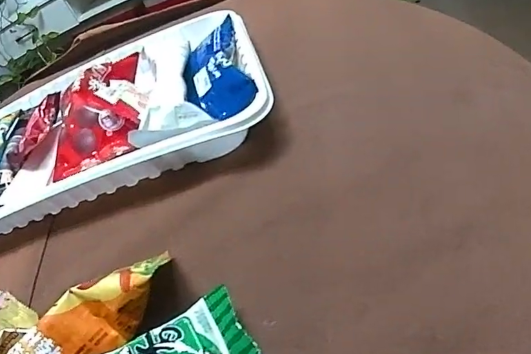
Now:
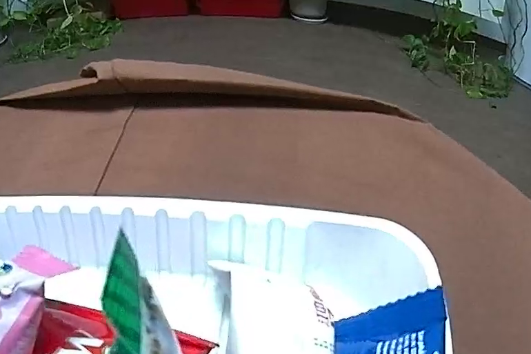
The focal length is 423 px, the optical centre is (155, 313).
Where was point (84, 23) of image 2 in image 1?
hidden
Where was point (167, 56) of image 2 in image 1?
hidden
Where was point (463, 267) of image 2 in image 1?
[275, 22]
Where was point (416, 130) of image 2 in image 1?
out of view
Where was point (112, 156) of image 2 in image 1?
hidden
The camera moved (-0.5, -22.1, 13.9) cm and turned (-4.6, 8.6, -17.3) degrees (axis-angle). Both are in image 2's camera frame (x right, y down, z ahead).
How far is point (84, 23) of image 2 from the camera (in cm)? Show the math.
In image 1: hidden, so can't triangulate
Depth by eye ~ 145.0 cm
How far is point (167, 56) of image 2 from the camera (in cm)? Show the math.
In image 1: hidden, so can't triangulate
Depth by eye ~ 126.3 cm
